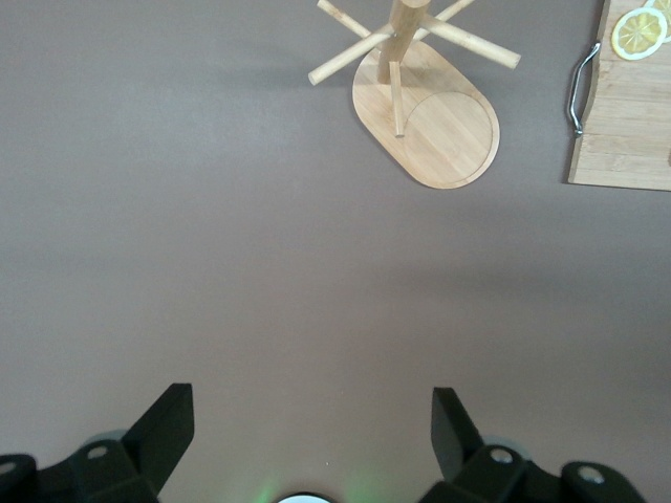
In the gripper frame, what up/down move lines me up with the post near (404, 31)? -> The up/down move of the end effector in its own frame that lines it up with the post near (404, 31) is 22.0 cm up.
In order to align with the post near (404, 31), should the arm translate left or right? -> The lateral correction needed for the post near (404, 31) is to the right.
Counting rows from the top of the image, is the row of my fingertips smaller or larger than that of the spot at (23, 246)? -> The row number is larger for the fingertips.
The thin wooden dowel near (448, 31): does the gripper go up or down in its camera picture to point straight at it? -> Pointing the TCP at the thin wooden dowel near (448, 31) means moving it in the image up.
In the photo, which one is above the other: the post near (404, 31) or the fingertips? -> In the photo, the post near (404, 31) is above the fingertips.
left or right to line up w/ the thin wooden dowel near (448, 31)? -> To center on the thin wooden dowel near (448, 31), the arm must translate right.
